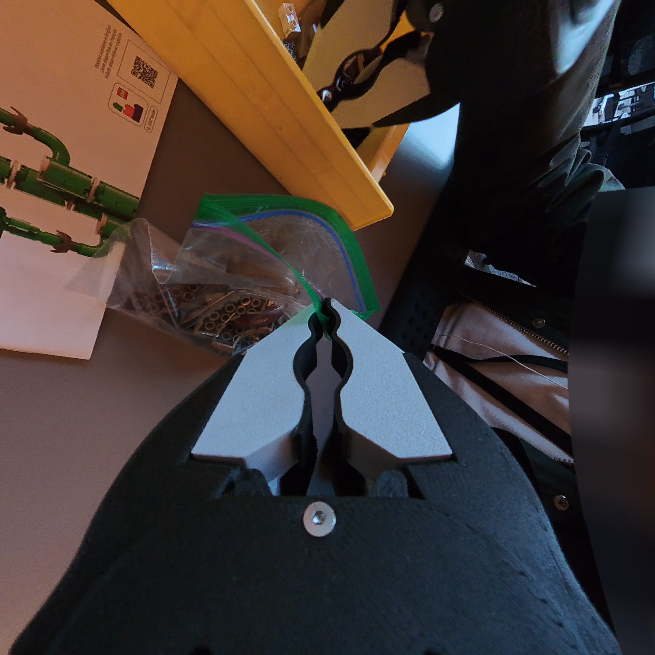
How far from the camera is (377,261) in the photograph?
0.325 meters

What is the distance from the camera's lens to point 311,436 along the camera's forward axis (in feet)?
0.997

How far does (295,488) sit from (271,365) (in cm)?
26.6

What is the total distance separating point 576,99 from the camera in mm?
235

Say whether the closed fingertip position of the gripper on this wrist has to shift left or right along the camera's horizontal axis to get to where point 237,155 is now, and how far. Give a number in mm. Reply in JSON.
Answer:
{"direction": "left", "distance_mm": 68}

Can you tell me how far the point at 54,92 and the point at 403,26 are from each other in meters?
0.275

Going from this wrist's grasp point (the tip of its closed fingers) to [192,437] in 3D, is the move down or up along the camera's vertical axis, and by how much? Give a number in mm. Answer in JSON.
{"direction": "down", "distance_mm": 42}

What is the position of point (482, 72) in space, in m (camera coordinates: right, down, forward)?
(0.051, -0.083, 0.090)

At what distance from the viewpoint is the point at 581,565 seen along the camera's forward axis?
0.758 ft

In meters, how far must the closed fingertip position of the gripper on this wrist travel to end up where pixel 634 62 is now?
1.278

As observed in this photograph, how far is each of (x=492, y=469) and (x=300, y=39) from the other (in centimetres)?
30.6

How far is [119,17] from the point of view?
157 millimetres

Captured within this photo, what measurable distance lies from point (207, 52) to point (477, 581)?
228 mm

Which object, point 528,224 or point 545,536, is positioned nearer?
point 545,536

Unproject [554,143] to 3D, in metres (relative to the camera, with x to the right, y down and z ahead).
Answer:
(0.219, -0.178, 0.266)

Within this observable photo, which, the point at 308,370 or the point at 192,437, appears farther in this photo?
the point at 308,370

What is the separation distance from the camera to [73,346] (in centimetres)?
16.7

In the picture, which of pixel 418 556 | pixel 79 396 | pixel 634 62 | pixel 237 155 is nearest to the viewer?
pixel 418 556

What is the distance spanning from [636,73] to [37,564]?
149.3 cm

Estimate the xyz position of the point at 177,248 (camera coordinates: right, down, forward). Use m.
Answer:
(-0.101, -0.053, 0.184)

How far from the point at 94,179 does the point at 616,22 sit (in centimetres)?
127.5

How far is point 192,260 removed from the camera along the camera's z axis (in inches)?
4.91

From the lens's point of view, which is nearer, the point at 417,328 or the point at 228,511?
the point at 228,511

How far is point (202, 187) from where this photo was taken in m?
0.198

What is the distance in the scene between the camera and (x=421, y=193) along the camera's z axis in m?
0.354

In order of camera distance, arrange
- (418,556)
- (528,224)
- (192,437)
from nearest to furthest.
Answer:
(418,556) < (192,437) < (528,224)

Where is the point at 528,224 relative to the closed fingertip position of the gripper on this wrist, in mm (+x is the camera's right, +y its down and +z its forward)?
(256, -116, 196)
